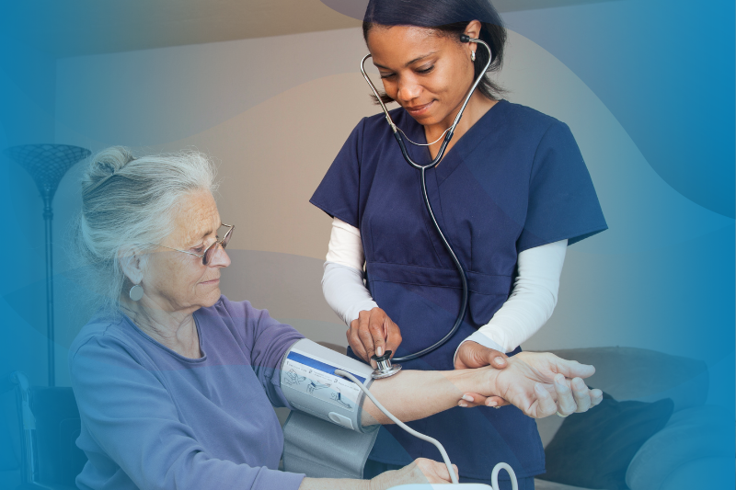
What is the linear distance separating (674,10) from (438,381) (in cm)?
50

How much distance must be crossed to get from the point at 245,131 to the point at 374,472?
55 centimetres

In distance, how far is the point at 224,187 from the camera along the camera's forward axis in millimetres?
748

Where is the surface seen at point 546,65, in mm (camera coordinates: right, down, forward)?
(197, -199, 571)

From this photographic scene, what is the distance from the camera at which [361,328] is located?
0.69m

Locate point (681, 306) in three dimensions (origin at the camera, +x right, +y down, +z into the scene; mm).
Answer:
(291, 57, 479)

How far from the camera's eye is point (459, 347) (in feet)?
2.21

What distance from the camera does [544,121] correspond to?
0.67 meters

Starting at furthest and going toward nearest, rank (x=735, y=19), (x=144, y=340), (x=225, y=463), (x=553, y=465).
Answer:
(x=553, y=465) → (x=144, y=340) → (x=225, y=463) → (x=735, y=19)

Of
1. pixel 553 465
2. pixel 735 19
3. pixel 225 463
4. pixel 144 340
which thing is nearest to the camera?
pixel 735 19

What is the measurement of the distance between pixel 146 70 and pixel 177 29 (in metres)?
0.06

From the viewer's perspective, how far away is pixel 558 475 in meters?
1.16

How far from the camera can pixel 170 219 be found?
0.67 meters

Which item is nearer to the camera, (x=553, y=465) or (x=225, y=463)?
(x=225, y=463)

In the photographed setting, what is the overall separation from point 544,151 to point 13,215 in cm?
67

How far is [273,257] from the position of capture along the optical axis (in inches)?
29.0

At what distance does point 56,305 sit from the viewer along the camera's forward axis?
25.2 inches

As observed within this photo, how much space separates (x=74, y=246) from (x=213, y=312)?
0.25 metres

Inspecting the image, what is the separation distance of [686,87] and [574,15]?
5.4 inches

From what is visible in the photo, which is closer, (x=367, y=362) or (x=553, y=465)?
(x=367, y=362)

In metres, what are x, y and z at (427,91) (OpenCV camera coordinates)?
(0.07, -0.19, 0.64)

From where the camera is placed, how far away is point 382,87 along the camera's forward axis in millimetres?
802

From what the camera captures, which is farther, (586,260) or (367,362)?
(367,362)
